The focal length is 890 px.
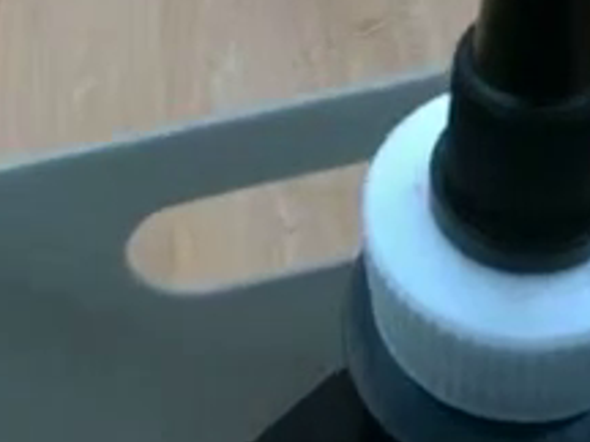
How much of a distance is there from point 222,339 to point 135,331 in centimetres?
1.3

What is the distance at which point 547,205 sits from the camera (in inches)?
2.44

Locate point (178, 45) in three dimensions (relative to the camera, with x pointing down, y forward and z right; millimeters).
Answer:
(-44, 229, -28)

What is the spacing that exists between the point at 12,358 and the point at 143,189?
33 millimetres

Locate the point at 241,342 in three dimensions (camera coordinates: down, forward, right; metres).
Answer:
(0.019, 0.141, -0.008)

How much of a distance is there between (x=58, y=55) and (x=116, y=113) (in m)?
0.03

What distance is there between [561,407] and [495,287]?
0.01 meters

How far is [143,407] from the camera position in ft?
0.47

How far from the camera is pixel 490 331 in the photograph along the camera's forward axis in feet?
0.21

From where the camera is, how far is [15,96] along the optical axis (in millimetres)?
223

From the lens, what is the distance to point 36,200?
0.12m

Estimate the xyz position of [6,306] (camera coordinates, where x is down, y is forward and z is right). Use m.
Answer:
(0.012, 0.127, -0.038)

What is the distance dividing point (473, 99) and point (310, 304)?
8.0cm

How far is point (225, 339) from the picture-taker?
0.14 m

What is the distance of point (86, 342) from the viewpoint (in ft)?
0.44

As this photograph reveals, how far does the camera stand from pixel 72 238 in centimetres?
12.4

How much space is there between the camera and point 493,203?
0.06 metres

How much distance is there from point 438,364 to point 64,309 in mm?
75
